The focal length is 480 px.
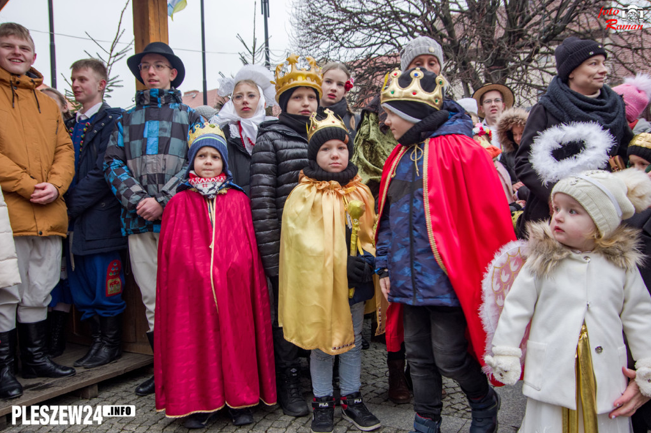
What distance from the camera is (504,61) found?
1014cm

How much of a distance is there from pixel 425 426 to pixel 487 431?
33 cm

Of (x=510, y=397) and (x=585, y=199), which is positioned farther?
(x=510, y=397)

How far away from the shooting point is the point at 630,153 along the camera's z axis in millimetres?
2655

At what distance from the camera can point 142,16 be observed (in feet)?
14.9

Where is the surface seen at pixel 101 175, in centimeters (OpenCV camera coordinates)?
(-188, -35, 402)

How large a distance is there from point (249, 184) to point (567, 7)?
29.3 ft

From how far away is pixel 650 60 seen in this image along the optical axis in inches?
359

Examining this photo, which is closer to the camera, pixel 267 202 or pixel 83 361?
pixel 267 202

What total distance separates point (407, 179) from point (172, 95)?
93.9 inches

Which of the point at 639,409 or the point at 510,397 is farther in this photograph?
the point at 510,397

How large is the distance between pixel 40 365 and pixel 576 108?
407 centimetres

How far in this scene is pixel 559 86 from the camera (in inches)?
108

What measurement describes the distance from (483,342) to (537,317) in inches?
13.1

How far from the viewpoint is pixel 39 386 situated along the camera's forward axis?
349 centimetres

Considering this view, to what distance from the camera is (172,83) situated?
4.32m

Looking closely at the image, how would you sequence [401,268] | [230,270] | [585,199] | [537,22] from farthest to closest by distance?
[537,22], [230,270], [401,268], [585,199]

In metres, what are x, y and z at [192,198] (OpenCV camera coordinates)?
(-0.93, -0.13, 3.34)

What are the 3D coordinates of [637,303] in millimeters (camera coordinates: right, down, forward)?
(1328, 372, 2031)

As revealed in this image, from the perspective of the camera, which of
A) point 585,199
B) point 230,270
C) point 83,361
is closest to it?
point 585,199

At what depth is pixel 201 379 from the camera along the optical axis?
315cm

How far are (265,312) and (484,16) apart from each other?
28.9ft

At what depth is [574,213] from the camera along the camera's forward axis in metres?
2.10
